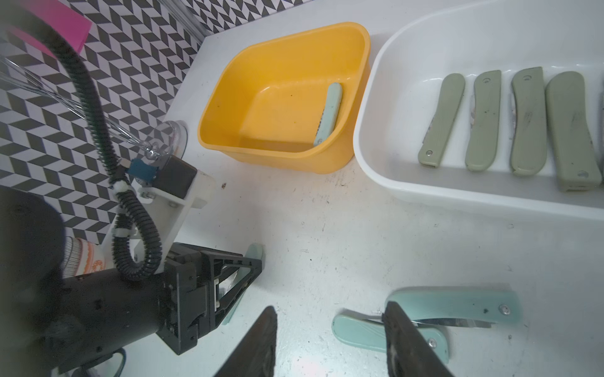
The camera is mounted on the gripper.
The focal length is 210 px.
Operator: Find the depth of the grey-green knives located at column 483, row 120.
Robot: 0.203 m.
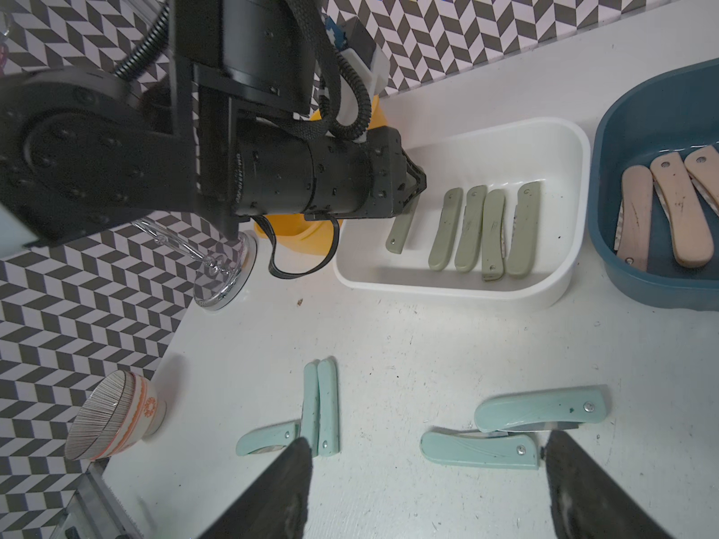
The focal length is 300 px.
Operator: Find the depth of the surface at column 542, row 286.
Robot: 0.196 m.
